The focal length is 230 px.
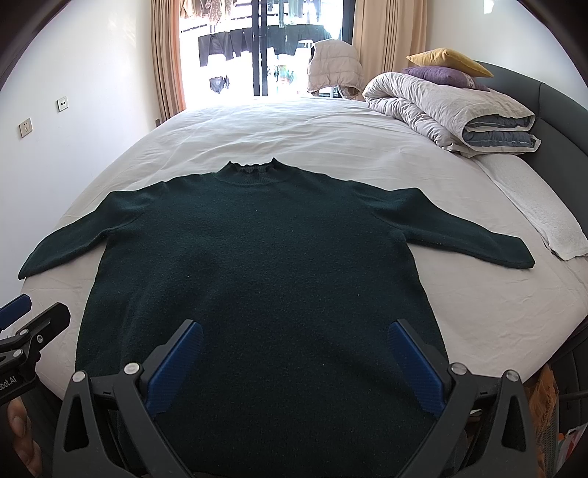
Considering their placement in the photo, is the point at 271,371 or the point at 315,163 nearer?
the point at 271,371

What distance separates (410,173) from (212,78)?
373.7 cm

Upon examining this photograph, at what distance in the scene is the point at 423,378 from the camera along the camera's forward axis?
0.068 metres

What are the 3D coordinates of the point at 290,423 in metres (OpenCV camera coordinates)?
(-0.004, 0.138, 0.148)

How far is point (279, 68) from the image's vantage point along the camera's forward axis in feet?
7.669

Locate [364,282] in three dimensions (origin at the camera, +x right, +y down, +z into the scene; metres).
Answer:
(0.078, 0.032, 0.246)

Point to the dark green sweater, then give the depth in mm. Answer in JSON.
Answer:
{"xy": [257, 265], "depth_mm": 257}

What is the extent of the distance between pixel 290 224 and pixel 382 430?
27.3cm

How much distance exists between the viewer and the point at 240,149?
1.736 ft

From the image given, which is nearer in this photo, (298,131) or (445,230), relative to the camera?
(445,230)

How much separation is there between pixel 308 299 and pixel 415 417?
6.63 inches

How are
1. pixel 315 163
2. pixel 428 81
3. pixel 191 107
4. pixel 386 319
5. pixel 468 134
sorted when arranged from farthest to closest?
1. pixel 191 107
2. pixel 428 81
3. pixel 468 134
4. pixel 315 163
5. pixel 386 319

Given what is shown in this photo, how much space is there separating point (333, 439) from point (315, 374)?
6.4 cm

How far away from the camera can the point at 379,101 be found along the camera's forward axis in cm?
107.6

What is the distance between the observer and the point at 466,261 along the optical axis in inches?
11.43

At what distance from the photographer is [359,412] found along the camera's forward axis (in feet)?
0.512

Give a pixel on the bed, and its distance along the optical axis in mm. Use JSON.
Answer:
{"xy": [294, 124], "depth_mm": 709}

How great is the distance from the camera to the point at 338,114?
0.884m

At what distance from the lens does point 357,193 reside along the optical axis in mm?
380
